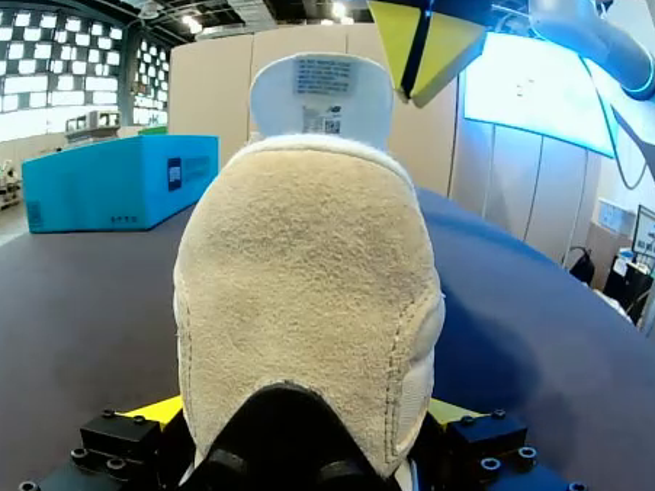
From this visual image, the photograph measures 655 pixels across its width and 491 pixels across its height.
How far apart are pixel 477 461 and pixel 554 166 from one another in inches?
108.57

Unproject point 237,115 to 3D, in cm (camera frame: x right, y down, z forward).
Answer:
(-72.5, -110.4, 233.0)

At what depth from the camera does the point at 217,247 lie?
72mm

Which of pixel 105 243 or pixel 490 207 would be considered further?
pixel 490 207

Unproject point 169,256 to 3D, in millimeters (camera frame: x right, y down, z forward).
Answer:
(-174, 9, 307)

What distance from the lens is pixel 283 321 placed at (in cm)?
6.9

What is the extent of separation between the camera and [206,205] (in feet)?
0.245

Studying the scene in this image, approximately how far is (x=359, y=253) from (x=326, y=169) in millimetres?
21

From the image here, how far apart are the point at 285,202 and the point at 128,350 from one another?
0.162 metres

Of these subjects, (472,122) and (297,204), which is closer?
(297,204)

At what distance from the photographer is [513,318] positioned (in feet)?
0.763

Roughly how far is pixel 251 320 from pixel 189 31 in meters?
6.631

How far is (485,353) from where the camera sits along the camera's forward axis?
0.185 metres

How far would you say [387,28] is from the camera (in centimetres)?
9.1

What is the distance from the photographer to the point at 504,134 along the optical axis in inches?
77.88

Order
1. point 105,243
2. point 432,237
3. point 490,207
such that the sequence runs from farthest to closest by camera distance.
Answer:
point 490,207
point 432,237
point 105,243

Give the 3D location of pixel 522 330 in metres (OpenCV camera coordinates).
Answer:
(0.167, 0.066, 0.216)

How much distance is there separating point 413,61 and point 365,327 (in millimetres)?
92

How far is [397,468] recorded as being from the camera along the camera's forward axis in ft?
0.226

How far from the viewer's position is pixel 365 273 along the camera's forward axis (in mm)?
72

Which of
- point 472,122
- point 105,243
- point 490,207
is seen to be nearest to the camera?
point 105,243

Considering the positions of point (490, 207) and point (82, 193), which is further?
point (490, 207)

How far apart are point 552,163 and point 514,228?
674 mm
